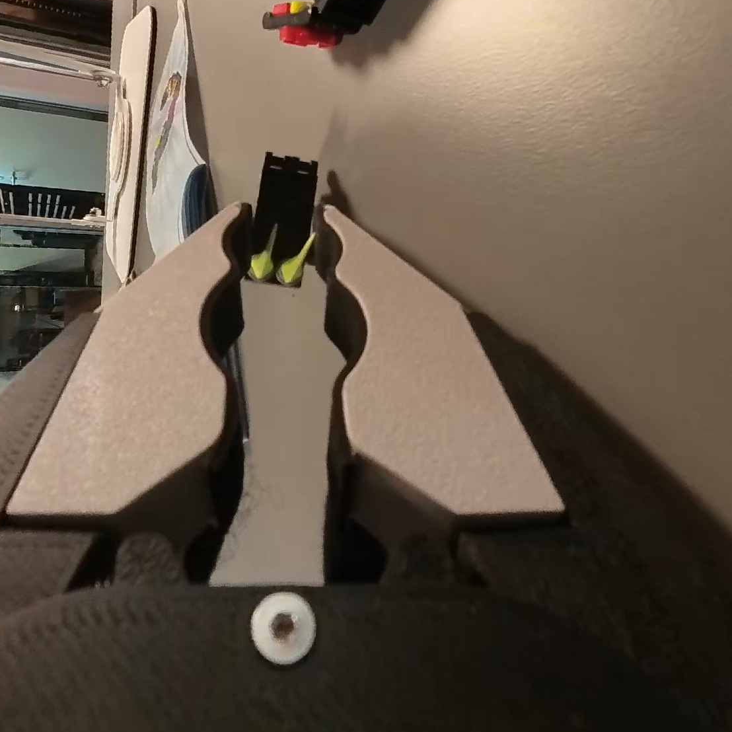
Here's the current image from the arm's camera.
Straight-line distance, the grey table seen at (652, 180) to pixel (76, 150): 483 centimeters.
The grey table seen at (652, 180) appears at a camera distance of 8 centimeters.
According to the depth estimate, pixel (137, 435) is 7 centimeters from the camera.
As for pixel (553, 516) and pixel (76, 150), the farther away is pixel (76, 150).
